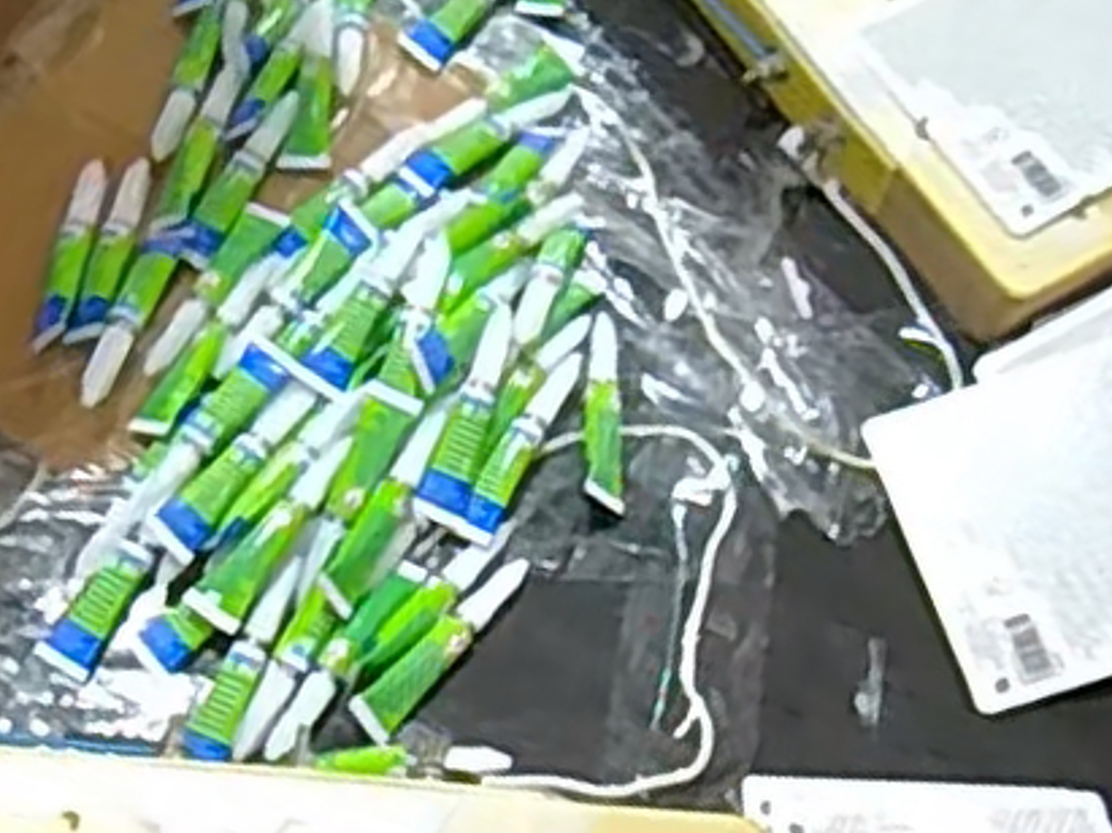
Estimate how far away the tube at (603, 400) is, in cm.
60.6
